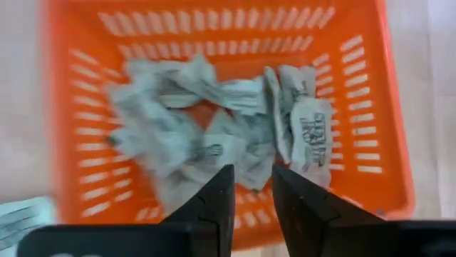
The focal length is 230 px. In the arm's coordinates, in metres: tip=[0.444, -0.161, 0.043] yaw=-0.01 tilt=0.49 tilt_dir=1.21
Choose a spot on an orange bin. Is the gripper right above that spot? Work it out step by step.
Orange bin: at (71, 78)
Spot straight below the gripper: (236, 167)
Gap right in the picture ~ -0.078 m
Gap up in the picture ~ 0.039 m
Picture right, in the arm's axes = (cos(yaw), sin(yaw)) = (cos(-0.01), sin(-0.01)) = (1.000, -0.010)
Picture up, in the arm's axes = (-sin(yaw), cos(yaw)) = (0.010, 1.000)
Move = gap right * picture right + gap up * picture up = -0.078 * (1.000, -0.010) + 0.039 * (0.010, 1.000) = (-0.078, 0.040) m
Target = tip + move = (0.444, -0.161) + (-0.078, 0.040) = (0.366, -0.121) m
Distance to move = sqrt((-0.078)**2 + 0.040**2) = 0.088 m
Lined up (within 0.02 m)? 0.088 >= 0.02, so no
